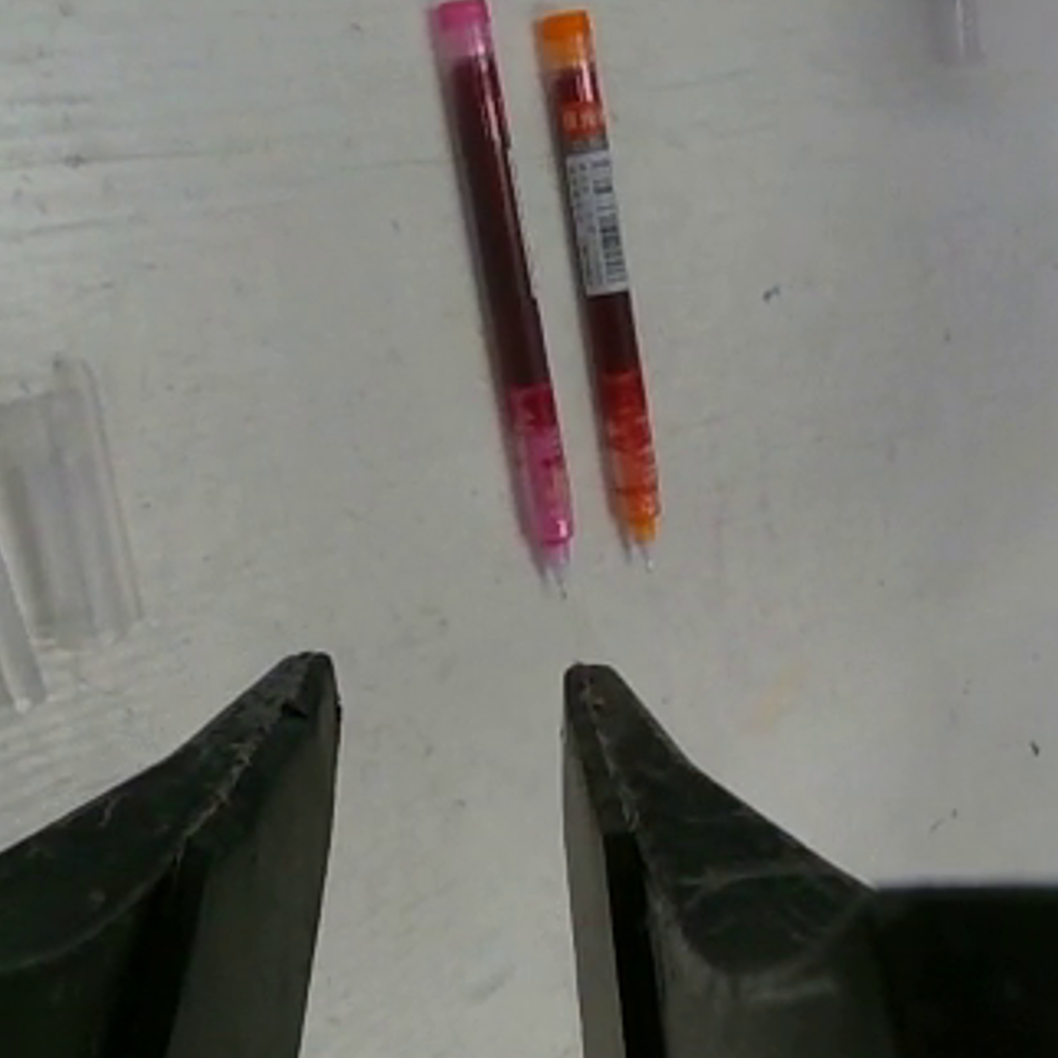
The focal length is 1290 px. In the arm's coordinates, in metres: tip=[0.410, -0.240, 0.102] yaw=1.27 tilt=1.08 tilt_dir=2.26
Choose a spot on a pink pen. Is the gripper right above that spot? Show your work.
Pink pen: pixel (463, 18)
Going straight down, the gripper lands at: (89, 627)
Error right in the image ≈ 0.074 m
Error up in the image ≈ 0.113 m
Image right, in the arm's axes = (cos(yaw), sin(yaw)) = (cos(1.27), sin(1.27)) = (0.296, 0.955)
Image up, in the arm's axes = (-sin(yaw), cos(yaw)) = (-0.955, 0.296)
Move = error right · image right + error up · image up = 0.074 · (0.296, 0.955) + 0.113 · (-0.955, 0.296) = (-0.086, 0.104) m
Goal = tip + move = (0.410, -0.240) + (-0.086, 0.104) = (0.324, -0.136) m
Length of the move = √((-0.086)² + 0.104²) = 0.135 m
Lined up (within 0.02 m)? 0.135 ≥ 0.02, so no
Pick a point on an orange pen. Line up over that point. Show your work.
Orange pen: pixel (565, 34)
Going straight down, the gripper lands at: (89, 627)
Error right in the image ≈ 0.100 m
Error up in the image ≈ 0.115 m
Image right, in the arm's axes = (cos(yaw), sin(yaw)) = (cos(1.27), sin(1.27)) = (0.296, 0.955)
Image up, in the arm's axes = (-sin(yaw), cos(yaw)) = (-0.955, 0.296)
Move = error right · image right + error up · image up = 0.100 · (0.296, 0.955) + 0.115 · (-0.955, 0.296) = (-0.080, 0.130) m
Goal = tip + move = (0.410, -0.240) + (-0.080, 0.130) = (0.330, -0.110) m
Length of the move = √((-0.080)² + 0.130²) = 0.153 m
Lined up to begin with (within 0.02 m)? 0.153 ≥ 0.02, so no
